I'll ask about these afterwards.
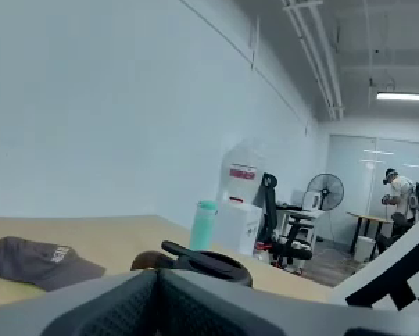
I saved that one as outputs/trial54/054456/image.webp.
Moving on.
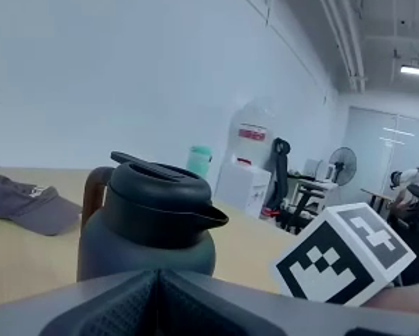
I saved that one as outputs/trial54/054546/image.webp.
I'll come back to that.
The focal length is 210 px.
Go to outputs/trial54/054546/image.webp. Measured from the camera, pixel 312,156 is 349 centimetres away.
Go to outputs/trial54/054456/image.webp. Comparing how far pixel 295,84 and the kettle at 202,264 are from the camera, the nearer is the kettle at 202,264.
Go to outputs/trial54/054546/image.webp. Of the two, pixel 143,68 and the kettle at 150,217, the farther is pixel 143,68.
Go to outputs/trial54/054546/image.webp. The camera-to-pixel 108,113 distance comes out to 92 centimetres.
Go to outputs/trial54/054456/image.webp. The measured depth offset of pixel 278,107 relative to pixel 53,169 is 183 centimetres.
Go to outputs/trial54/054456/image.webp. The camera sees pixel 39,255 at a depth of 37 centimetres.
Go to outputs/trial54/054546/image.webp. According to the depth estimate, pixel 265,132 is 159 centimetres from the camera.
